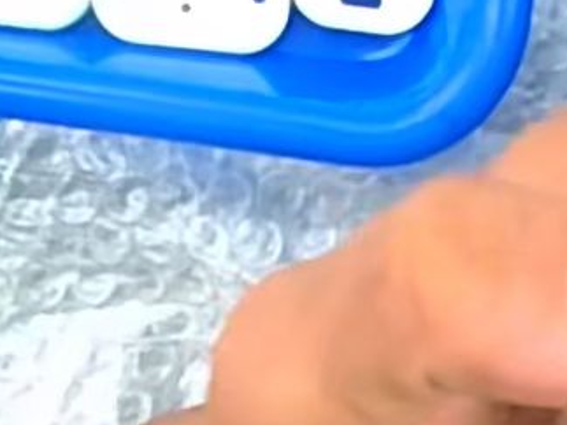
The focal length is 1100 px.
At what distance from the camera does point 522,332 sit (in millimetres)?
103

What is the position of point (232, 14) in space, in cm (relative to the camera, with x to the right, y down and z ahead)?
(-1.0, -4.1, 22.9)

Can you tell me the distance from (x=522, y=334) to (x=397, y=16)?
0.133 meters

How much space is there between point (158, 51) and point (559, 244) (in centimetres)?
14.1

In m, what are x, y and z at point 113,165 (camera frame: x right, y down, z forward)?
(-0.036, -0.010, 0.241)

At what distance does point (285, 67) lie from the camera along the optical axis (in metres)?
0.229

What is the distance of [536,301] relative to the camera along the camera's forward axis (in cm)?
10.2

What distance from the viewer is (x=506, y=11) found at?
8.06 inches

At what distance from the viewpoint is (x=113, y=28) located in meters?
0.229

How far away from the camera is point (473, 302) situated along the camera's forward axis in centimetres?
10.2

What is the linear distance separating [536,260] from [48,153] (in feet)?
0.521

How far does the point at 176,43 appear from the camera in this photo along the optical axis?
230 mm

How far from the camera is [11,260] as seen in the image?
249 mm

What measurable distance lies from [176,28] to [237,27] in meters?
0.013

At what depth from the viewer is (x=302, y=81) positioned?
0.227 m

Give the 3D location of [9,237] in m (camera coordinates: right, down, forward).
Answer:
(-0.059, 0.006, 0.248)

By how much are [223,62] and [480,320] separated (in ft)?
0.449
